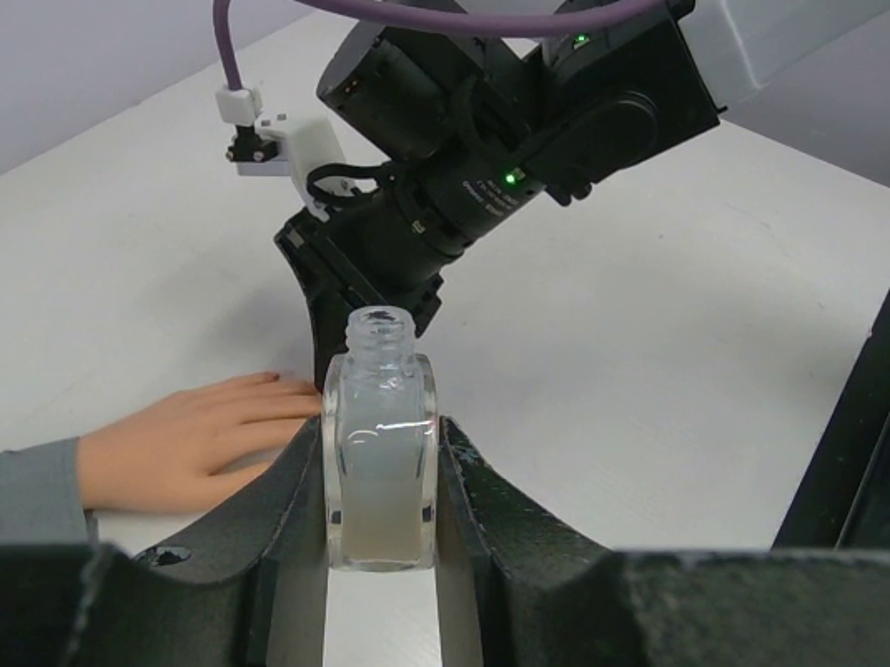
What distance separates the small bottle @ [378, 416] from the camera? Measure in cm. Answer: About 13.2 centimetres.
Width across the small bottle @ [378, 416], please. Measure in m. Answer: About 0.023 metres.
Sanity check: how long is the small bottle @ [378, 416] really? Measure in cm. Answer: About 5.6 centimetres.
